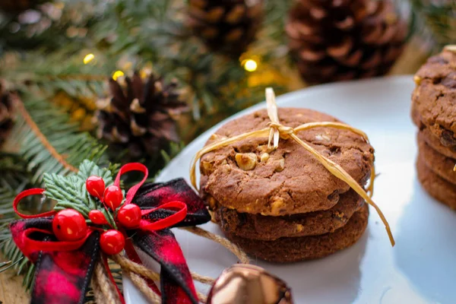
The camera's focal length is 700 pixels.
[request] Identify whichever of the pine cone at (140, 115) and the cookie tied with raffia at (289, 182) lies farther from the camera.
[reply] The pine cone is the more distant one.
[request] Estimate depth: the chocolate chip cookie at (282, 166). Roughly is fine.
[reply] Its depth is about 280 millimetres.
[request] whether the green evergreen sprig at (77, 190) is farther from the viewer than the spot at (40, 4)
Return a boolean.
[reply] False
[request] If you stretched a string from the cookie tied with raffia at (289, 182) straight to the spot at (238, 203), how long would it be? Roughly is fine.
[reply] About 21 millimetres, straight-line.
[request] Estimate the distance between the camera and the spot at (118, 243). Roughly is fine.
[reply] The camera is 263 millimetres from the spot at (118, 243).
